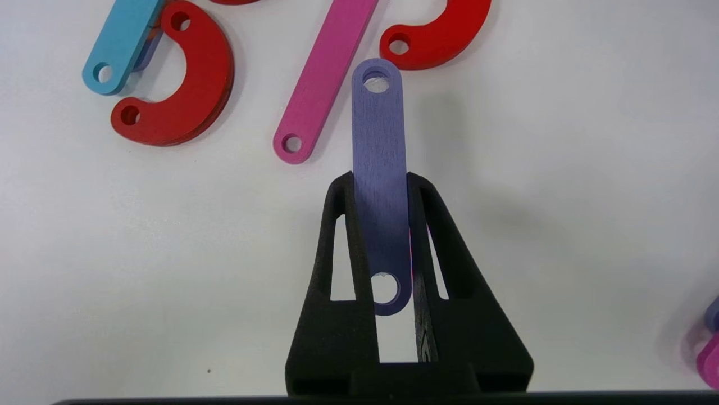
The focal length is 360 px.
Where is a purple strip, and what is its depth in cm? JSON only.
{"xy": [378, 141], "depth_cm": 12.2}
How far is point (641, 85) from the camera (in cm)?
16.1
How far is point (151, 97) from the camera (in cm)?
17.8
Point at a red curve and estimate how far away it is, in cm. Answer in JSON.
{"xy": [438, 34], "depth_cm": 16.5}
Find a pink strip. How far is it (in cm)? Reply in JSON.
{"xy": [323, 79], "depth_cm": 16.7}
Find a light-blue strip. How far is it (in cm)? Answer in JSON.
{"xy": [121, 45], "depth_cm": 16.9}
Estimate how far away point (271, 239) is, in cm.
16.8
